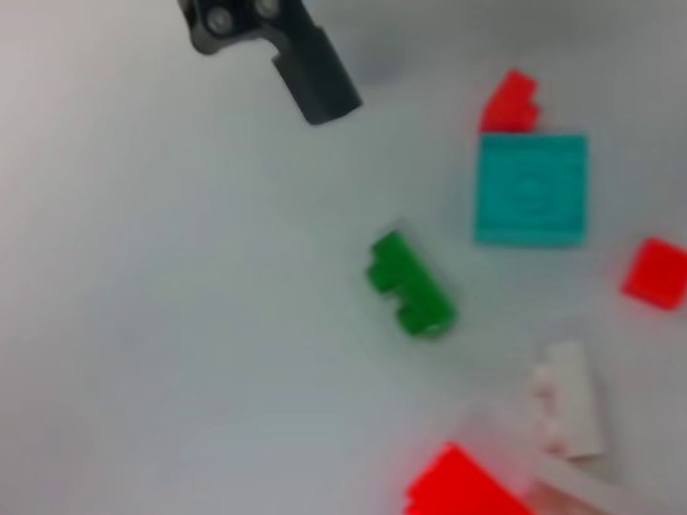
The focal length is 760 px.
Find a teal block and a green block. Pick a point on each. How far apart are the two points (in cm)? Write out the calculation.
Teal block: at (532, 182), depth ≈ 22.5 cm
Green block: at (398, 275), depth ≈ 21.8 cm
Gap in the image plane ≈ 4.9 cm
Depth gap = 22.5 - 21.8 = 0.7 cm
Straight-line distance = sqrt(gap in the image plane^2 + depth gap^2) = sqrt(4.9^2 + 0.7^2) = 4.9 cm
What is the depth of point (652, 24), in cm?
24.1
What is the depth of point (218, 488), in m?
0.22
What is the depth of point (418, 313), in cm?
21.6
